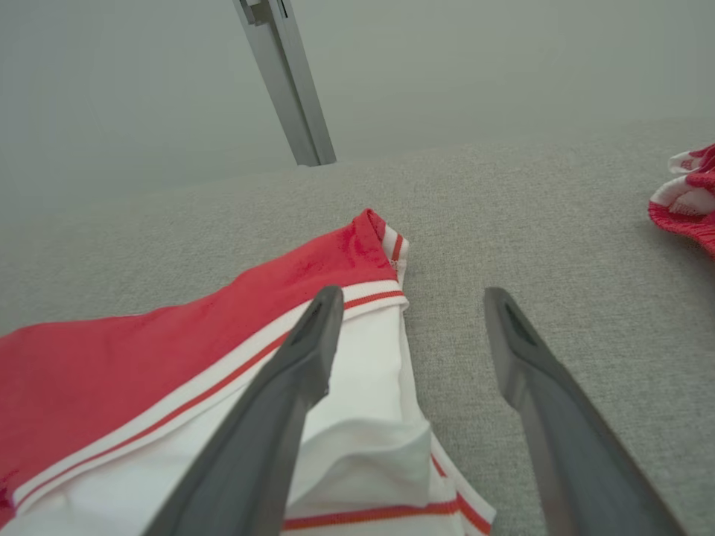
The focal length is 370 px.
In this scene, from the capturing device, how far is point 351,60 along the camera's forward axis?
56.5 centimetres

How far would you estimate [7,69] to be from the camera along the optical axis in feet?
2.086

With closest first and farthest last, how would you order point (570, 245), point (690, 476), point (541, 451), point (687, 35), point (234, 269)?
point (541, 451), point (690, 476), point (570, 245), point (234, 269), point (687, 35)

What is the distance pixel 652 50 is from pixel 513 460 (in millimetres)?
663

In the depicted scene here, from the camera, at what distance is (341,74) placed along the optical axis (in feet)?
1.897

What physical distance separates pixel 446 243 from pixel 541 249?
0.056 meters

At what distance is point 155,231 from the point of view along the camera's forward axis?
12.98 inches

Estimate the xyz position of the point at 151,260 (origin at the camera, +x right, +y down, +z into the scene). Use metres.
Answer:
(-0.153, -0.006, 0.291)

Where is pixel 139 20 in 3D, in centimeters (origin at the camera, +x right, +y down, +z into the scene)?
(-32.3, -36.9, 56.5)

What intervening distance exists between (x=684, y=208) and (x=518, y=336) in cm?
17.8

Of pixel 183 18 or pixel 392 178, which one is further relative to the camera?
pixel 183 18

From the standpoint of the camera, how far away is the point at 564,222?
21.6 cm

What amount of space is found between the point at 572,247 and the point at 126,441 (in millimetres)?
230

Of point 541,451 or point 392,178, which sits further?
point 392,178

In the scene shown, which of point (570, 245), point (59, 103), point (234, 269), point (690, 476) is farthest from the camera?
point (59, 103)

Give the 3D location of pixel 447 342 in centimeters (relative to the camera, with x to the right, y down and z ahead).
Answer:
(4.3, 3.6, 17.3)

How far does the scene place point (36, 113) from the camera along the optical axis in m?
0.682

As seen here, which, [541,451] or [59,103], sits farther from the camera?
[59,103]

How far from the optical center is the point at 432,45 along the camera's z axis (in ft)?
1.755

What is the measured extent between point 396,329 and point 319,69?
545mm

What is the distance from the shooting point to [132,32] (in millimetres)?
577

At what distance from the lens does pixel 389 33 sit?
53.3 centimetres

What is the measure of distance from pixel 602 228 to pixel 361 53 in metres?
0.485
